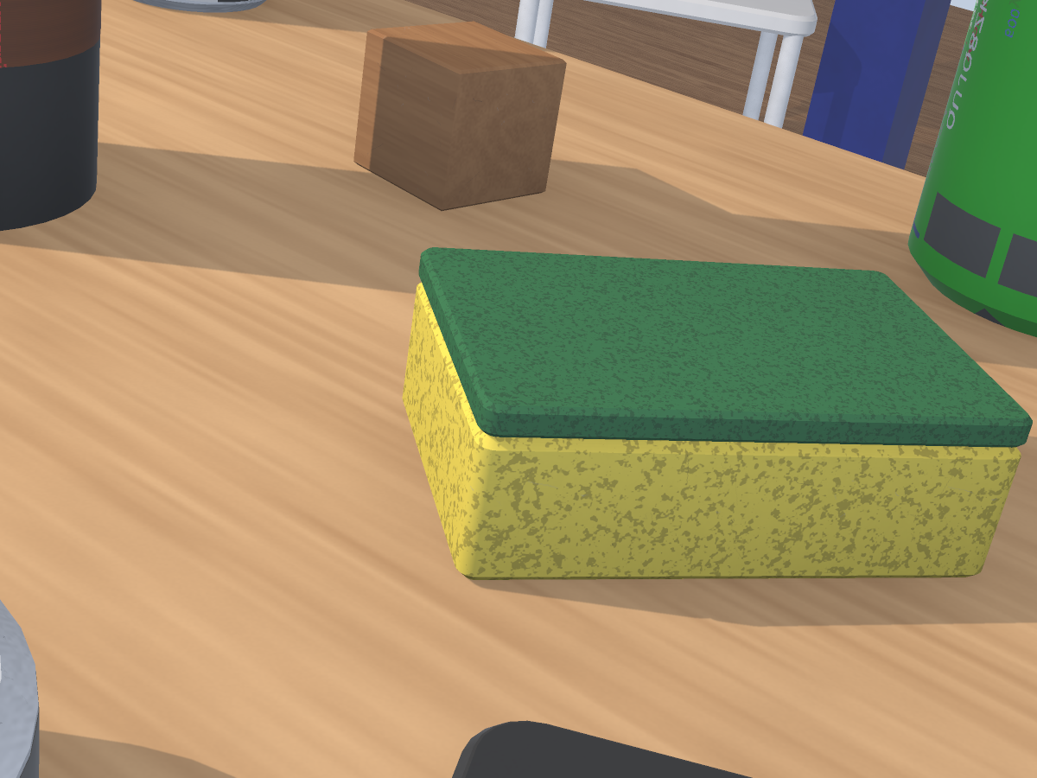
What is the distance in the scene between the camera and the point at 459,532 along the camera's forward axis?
261 mm

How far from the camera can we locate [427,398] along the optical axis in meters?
0.290

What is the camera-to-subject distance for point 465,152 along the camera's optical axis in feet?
1.359

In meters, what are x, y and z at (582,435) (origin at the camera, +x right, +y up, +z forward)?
(0.011, -0.008, 0.252)

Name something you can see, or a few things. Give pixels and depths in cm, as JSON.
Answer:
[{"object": "sponge", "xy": [699, 421], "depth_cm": 25.6}]

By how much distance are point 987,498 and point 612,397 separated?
0.249 ft

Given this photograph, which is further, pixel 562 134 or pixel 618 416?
pixel 562 134

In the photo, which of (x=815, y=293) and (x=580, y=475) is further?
(x=815, y=293)

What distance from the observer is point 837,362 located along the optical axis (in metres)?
0.282

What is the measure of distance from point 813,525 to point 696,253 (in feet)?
0.522

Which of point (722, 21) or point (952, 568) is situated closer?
point (952, 568)

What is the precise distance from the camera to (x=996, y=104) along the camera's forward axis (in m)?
0.388

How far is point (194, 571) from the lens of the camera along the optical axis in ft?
0.835

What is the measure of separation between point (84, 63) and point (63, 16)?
0.016 metres

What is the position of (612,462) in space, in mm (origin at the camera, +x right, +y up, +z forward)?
(16, -12, 256)

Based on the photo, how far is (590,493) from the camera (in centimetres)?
25.8

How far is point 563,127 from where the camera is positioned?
504mm

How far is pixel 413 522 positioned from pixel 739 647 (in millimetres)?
63
